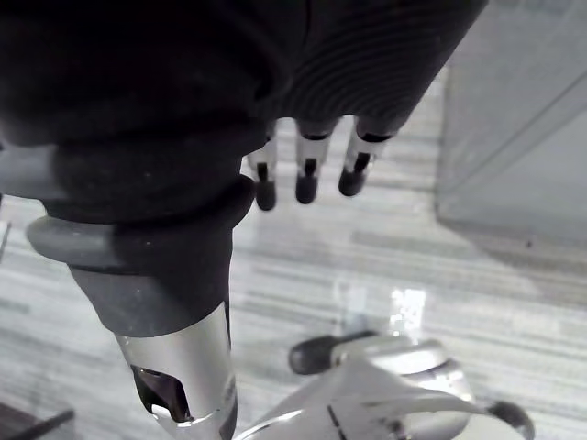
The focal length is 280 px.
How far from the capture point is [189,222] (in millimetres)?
62

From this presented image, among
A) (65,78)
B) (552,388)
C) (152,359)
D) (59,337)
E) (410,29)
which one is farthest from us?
(59,337)

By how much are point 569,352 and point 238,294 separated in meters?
0.63

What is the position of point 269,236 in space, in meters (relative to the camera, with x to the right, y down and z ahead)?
(-0.036, 0.014, 0.627)

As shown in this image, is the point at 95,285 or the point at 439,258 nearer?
the point at 95,285

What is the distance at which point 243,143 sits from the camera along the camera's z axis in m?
0.06

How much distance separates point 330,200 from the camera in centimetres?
61.6

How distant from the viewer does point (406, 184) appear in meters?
0.59

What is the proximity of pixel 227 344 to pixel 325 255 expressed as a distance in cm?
50.1

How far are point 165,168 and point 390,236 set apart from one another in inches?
22.87

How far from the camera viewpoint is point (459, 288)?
1.763ft

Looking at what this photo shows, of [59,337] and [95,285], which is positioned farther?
[59,337]

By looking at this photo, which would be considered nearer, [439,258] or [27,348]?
[439,258]

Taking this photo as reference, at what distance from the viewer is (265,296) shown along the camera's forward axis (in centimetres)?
60.6

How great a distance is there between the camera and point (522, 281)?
51.9 cm

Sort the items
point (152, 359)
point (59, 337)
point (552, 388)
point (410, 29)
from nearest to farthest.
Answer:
1. point (410, 29)
2. point (152, 359)
3. point (552, 388)
4. point (59, 337)

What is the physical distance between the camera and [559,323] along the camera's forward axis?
495 millimetres

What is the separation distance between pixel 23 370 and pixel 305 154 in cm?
94.1

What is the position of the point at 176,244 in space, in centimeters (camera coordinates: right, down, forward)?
(-2.4, 0.3, 6.2)

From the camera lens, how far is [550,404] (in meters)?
0.48

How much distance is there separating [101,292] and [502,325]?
648mm

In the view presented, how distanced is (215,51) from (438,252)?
0.60 metres

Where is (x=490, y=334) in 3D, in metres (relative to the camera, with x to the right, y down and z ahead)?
(0.379, 0.191, 0.514)
